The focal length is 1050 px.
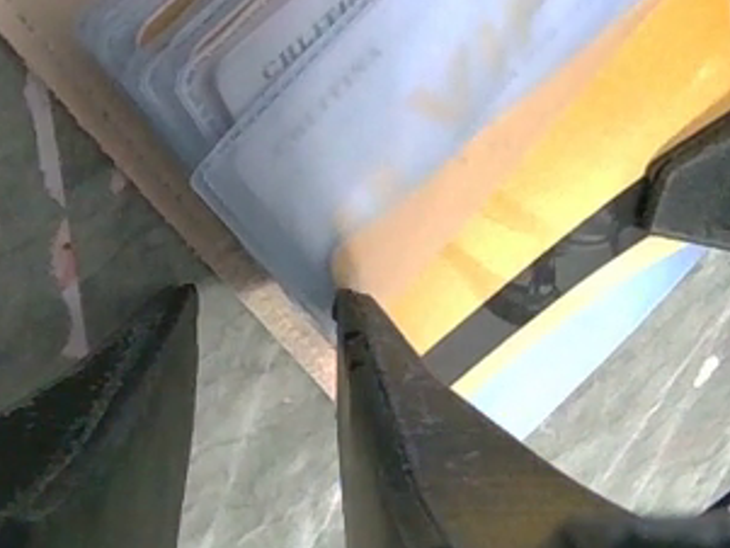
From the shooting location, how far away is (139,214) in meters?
0.139

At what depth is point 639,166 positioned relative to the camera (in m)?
0.180

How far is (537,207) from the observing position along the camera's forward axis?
16.7 centimetres

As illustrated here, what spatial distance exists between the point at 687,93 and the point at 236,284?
0.084m

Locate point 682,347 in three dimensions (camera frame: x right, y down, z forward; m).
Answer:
(0.080, 0.018, 0.273)

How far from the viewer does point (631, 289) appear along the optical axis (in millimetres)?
200

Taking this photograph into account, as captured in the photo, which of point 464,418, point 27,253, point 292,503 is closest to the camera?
point 464,418

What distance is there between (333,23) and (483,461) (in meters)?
0.058

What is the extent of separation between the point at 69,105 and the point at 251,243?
0.028 meters

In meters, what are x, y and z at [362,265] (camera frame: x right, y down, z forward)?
(-0.001, -0.001, 0.146)

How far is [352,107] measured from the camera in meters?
0.129

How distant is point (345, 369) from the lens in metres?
0.121

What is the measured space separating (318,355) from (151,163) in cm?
4.9

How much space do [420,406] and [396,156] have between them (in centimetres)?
4.8

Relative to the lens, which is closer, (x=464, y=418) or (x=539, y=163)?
(x=464, y=418)

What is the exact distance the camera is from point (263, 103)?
4.75 inches

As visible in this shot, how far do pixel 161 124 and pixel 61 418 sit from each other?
38mm

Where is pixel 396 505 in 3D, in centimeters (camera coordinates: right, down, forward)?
(0.2, 1.7, 7.8)

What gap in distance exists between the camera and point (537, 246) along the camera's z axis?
173 mm

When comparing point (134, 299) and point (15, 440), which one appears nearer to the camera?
point (15, 440)

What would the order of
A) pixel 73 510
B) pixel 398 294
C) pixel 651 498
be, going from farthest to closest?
1. pixel 651 498
2. pixel 398 294
3. pixel 73 510

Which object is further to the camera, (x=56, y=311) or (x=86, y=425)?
(x=56, y=311)

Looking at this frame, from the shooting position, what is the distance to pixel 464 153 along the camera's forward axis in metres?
0.147
